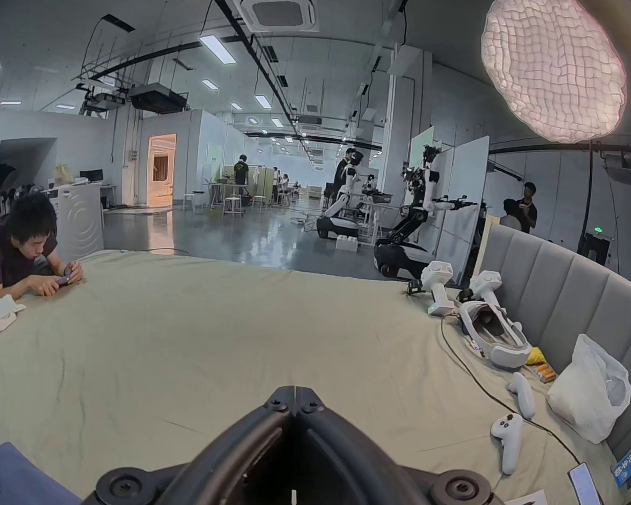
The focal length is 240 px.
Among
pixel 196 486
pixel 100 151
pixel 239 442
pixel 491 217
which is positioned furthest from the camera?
pixel 100 151

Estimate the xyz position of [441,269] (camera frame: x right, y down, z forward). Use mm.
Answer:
(453, 52, 805)

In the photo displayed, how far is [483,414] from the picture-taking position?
0.345 metres

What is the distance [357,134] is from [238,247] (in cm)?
536.2

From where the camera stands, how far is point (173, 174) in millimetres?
6008

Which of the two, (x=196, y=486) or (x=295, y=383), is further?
(x=295, y=383)

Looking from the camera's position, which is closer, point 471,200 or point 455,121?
point 471,200

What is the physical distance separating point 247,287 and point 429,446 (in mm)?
688

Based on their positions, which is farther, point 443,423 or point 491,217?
point 491,217

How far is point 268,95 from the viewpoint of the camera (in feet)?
20.078

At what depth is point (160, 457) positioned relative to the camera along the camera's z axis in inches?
7.95

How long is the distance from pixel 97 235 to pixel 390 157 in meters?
5.738

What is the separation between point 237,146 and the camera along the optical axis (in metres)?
6.509

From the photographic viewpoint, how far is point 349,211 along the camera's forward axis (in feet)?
13.687

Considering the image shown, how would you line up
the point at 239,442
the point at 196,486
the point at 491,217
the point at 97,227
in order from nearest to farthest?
1. the point at 196,486
2. the point at 239,442
3. the point at 491,217
4. the point at 97,227

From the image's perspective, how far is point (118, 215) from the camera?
458.4 cm

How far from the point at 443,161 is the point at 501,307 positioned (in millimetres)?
3174

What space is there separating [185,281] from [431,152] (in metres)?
2.677

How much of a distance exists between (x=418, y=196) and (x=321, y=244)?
5.552 feet

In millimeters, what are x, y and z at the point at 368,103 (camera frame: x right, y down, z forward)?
(1540, -4263, 6077)

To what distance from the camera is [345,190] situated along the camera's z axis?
12.677ft

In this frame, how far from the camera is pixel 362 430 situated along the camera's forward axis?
1.044ft

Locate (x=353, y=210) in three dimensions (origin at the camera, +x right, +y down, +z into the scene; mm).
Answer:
(663, -734, 4161)
